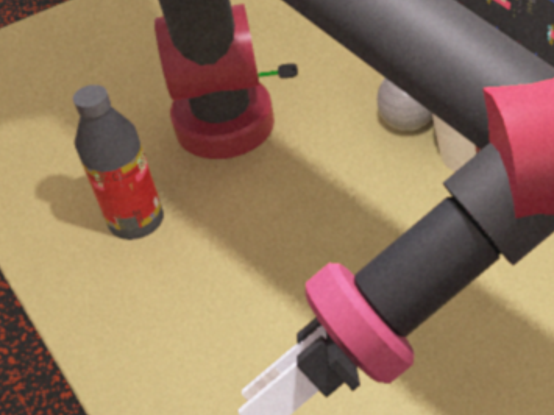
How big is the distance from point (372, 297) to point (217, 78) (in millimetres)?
454

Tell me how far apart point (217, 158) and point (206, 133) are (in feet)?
0.103

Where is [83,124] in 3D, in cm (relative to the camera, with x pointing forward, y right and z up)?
(81.5, -17.2, 7.4)

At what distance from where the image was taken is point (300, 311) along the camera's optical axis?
817 millimetres

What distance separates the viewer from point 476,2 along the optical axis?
0.871 m

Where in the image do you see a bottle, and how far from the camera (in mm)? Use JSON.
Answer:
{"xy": [116, 166], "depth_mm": 831}

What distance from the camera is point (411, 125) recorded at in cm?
93.3

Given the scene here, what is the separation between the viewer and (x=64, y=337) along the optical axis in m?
0.833

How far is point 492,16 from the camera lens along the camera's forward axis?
0.860 meters

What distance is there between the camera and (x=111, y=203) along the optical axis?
867 mm

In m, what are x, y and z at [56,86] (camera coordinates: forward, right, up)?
(1.088, -0.259, 0.143)

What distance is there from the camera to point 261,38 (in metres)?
1.108

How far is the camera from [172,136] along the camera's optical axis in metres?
1.003
